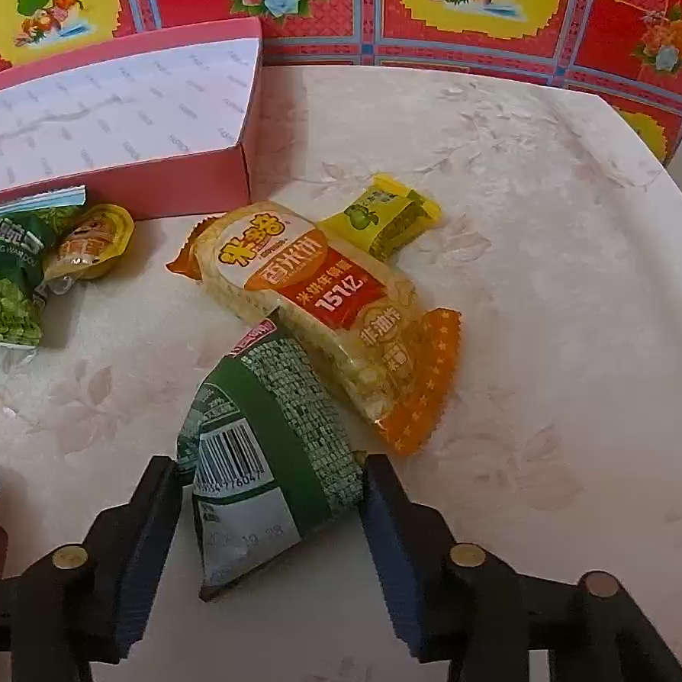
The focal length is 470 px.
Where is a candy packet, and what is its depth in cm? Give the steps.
Position in the image: (391, 213)
Opposite edges: (360, 194), (404, 245)
Size in the image = √((404 − 360)² + (245 − 194)²) = 67 px
True size ≈ 2.5 cm
Depth = focal length × true size / size in the image = 470 × 2.5 / 67 = 17.5 cm
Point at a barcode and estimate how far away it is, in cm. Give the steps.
Position in the image: (230, 455)
Opposite edges: (214, 430), (237, 493)
Size in the image = √((237 − 214)² + (493 − 430)²) = 67 px
True size ≈ 1.5 cm
Depth = focal length × true size / size in the image = 470 × 1.5 / 67 = 10.5 cm
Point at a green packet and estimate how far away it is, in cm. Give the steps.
Position in the image: (268, 458)
Opposite edges: (199, 390), (295, 543)
Size in the image = √((295 − 199)² + (543 − 390)²) = 181 px
True size ≈ 4.3 cm
Depth = focal length × true size / size in the image = 470 × 4.3 / 181 = 11.2 cm
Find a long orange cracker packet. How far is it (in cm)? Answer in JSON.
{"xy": [260, 258], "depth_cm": 14.6}
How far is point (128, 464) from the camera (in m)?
0.135
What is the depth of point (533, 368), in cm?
13.7
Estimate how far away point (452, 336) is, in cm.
14.1
